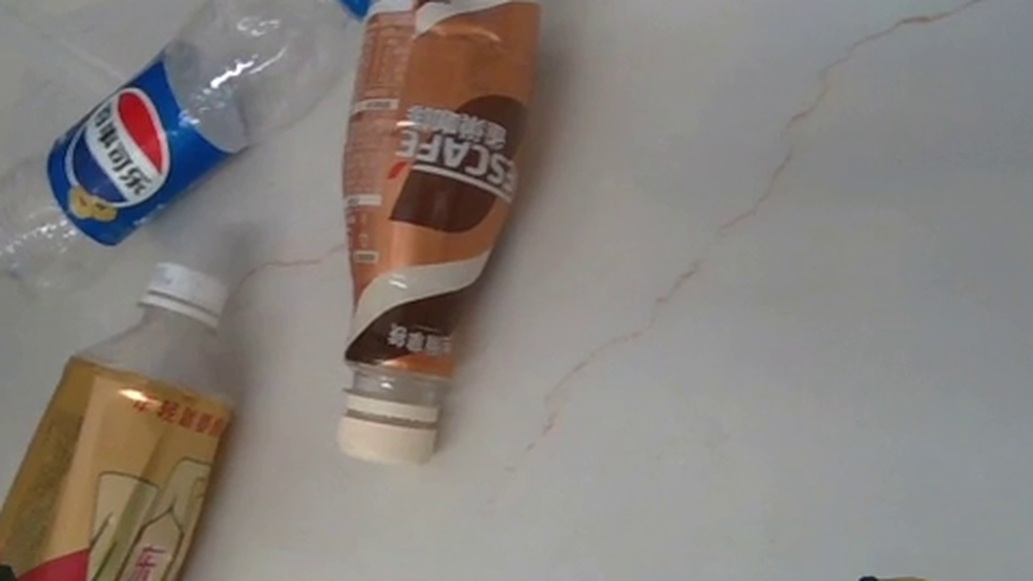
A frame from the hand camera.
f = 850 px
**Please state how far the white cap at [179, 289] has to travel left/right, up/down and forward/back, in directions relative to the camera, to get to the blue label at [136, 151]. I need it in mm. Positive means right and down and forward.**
[-27, -59, 32]

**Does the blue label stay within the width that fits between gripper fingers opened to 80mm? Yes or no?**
yes

